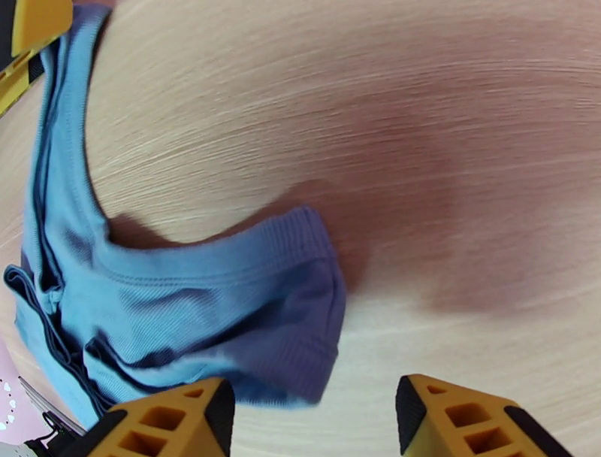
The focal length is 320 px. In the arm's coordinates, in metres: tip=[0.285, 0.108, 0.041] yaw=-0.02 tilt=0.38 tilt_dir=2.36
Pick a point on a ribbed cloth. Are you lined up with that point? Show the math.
Ribbed cloth: pixel (122, 324)
Where the gripper would land: (337, 349)
Error right in the picture ≈ -0.129 m
Error up in the picture ≈ -0.016 m (measured parallel to the ground, though from here the point appears above the landing spot)
Picture right, in the arm's axes = (cos(yaw), sin(yaw)) = (cos(-0.02), sin(-0.02)) = (1.000, -0.020)
Picture up, in the arm's axes = (-sin(yaw), cos(yaw)) = (0.020, 1.000)
Move = error right × picture right + error up × picture up = -0.129 × (1.000, -0.020) + (-0.016) × (0.020, 1.000) = (-0.129, -0.013) m
Target = tip + move = (0.285, 0.108) + (-0.129, -0.013) = (0.156, 0.095) m
Distance to move = √((-0.129)² + (-0.013)²) = 0.130 m
Lined up (within 0.02 m)? 0.130 ≥ 0.02, so no
